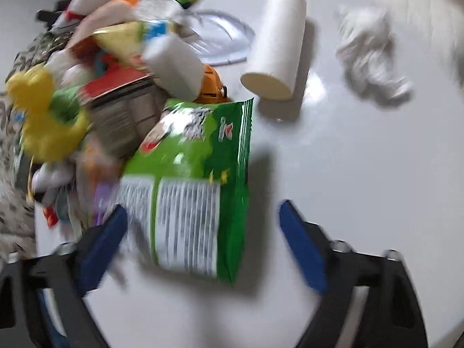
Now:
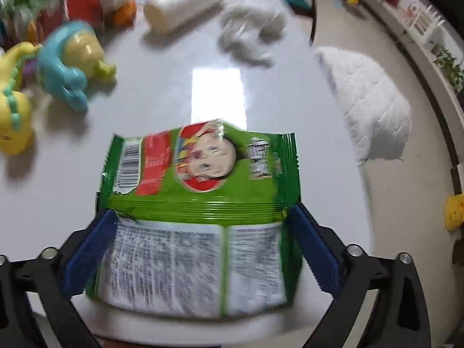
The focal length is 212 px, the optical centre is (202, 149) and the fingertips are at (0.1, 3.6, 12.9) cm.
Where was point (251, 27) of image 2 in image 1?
[381, 58]
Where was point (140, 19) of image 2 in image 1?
[234, 87]
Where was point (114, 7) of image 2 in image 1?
[195, 92]
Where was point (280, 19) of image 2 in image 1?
[385, 21]
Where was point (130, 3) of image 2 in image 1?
[208, 73]
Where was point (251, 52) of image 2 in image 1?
[393, 89]
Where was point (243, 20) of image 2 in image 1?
[367, 49]
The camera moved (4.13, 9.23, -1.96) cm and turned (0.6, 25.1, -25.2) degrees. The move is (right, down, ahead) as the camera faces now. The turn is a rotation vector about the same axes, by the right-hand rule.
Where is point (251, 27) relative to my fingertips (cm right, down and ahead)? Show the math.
Same point in image 1: (381, 58)
Lens distortion: too large to triangulate
Estimated depth ~ 16.2 cm
Right of the camera ~ 4.3 cm
Down from the camera ~ -10.8 cm
Offset = (right, down, depth) - fingertips = (4.3, -10.8, 16.2) - (0.1, 3.6, 12.9) = (4.2, -14.4, 3.3) cm
If I closed now, would that point be between the fingertips? no
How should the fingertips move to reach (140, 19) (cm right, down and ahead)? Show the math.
Same point in image 1: (234, 87)
Lens distortion: too large to triangulate
Estimated depth ~ 19.0 cm
Right of the camera ~ -6.8 cm
Down from the camera ~ -14.1 cm
Offset = (right, down, depth) - fingertips = (-6.8, -14.1, 19.0) - (0.1, 3.6, 12.9) = (-6.9, -17.7, 6.1) cm
If I closed now, would that point be between the fingertips? no
